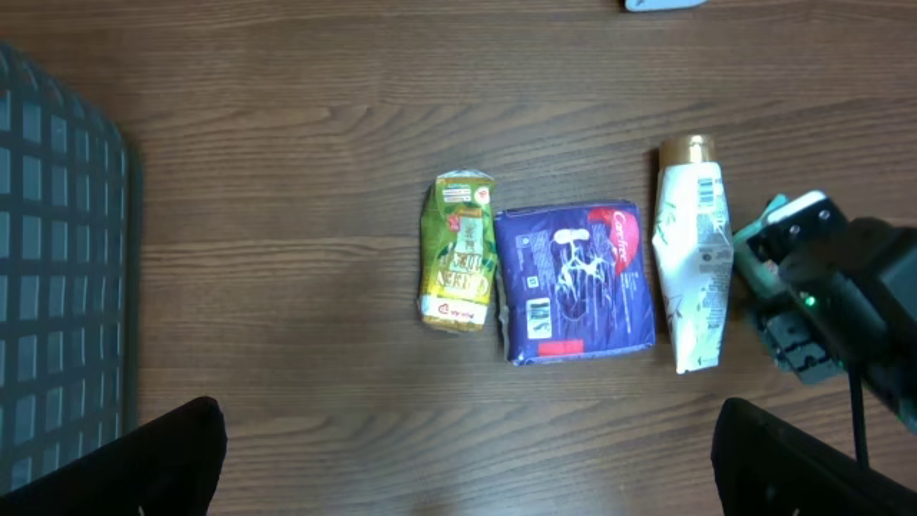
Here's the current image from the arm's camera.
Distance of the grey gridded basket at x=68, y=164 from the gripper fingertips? From the end effector fingertips to the grey gridded basket it is 35.5 centimetres.
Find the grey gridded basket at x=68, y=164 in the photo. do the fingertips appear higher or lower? In the photo, the fingertips appear lower than the grey gridded basket at x=68, y=164.
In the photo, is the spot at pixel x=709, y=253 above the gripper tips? Yes.
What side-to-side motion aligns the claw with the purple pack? With respect to the gripper tips, the lateral displacement of the purple pack is 9.3 centimetres right.
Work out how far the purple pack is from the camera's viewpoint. Judging by eye, the purple pack is 37.8 centimetres from the camera.
